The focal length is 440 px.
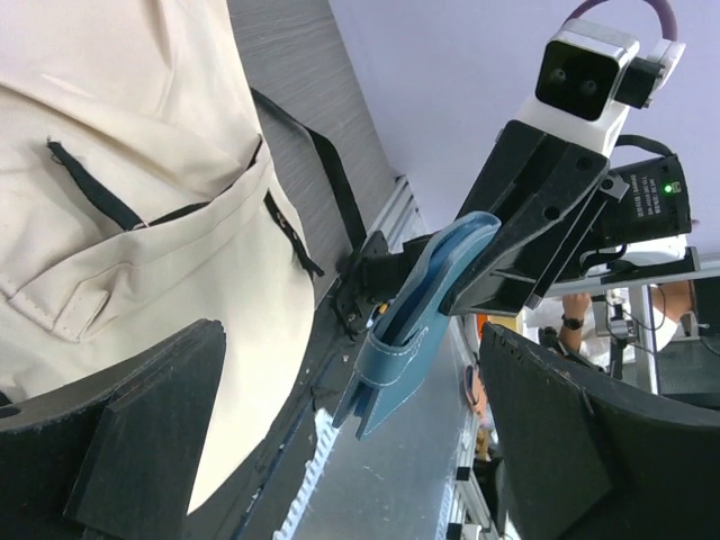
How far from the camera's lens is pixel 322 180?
585 millimetres

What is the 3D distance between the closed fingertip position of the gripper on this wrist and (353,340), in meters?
0.433

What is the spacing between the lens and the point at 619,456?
0.229 ft

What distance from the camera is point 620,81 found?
23.3 cm

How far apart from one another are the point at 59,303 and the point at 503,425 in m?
0.192

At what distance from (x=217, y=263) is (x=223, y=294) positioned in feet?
0.073

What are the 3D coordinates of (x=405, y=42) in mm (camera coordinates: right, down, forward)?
(72, -374, 713)

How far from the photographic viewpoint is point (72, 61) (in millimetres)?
215

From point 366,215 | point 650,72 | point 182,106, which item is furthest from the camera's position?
point 366,215

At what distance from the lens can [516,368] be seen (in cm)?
11.4

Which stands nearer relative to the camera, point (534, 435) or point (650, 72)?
point (534, 435)

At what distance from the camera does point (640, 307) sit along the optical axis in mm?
966

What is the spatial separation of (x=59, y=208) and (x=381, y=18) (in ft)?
2.154

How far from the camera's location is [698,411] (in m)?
0.069

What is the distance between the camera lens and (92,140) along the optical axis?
0.209m

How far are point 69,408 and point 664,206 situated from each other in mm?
336

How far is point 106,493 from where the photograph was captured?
3.07 inches

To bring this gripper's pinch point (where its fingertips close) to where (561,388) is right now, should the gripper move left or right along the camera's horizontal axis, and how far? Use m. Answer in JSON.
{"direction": "right", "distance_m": 0.044}

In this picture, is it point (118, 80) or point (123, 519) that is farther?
point (118, 80)

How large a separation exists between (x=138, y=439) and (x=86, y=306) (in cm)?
14.3

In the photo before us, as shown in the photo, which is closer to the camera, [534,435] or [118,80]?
[534,435]

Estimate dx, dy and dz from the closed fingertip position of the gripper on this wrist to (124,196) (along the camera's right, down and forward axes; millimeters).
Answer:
(-111, -55, 61)

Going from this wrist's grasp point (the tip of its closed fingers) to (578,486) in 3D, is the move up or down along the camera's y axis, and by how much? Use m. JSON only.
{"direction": "down", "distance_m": 0.022}

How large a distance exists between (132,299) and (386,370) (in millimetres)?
134

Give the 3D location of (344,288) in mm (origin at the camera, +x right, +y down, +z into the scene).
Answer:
(-21, 21, 571)

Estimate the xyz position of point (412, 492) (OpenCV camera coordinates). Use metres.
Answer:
(0.078, 0.334, 0.667)

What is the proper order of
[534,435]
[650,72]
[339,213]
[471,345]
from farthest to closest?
[471,345] > [339,213] > [650,72] > [534,435]
